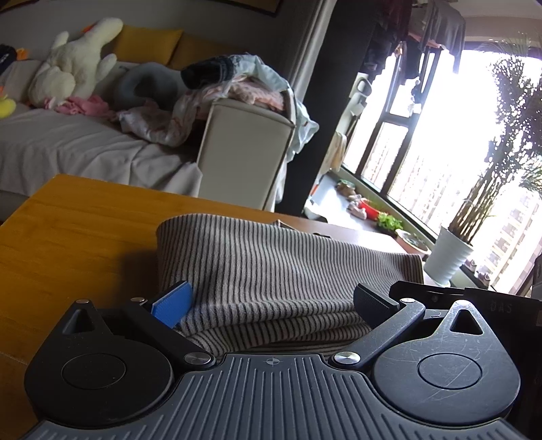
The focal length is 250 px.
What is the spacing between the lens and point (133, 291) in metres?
0.166

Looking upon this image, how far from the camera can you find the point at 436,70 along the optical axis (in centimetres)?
207.9

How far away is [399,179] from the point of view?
8.830 feet

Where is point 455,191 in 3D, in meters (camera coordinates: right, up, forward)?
(1.746, 0.313, 1.926)

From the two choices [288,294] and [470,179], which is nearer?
[288,294]

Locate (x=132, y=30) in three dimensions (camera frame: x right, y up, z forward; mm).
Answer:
(-767, 1075, 936)

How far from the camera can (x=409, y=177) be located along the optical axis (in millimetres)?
2540

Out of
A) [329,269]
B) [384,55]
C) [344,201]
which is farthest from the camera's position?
[344,201]

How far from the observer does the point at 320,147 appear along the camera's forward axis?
4.173ft

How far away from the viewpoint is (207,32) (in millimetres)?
1115

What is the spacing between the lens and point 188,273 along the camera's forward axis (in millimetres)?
149

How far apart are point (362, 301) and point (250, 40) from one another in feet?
5.061

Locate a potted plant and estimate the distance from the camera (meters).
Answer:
[446,257], 1.456 meters

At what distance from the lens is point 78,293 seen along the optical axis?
0.139 metres

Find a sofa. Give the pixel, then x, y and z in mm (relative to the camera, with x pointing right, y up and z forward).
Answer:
(68, 145), at (-619, 240, 561)

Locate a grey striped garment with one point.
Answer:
[271,270]

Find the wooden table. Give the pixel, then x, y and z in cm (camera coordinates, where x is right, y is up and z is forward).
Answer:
(74, 237), at (-18.2, -1.2, 18.3)

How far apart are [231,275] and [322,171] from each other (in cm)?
160.0

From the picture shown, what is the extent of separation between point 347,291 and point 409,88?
315.5 cm

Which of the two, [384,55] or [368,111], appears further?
[368,111]

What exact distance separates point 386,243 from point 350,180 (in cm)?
322.2

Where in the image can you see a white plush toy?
(70, 74)
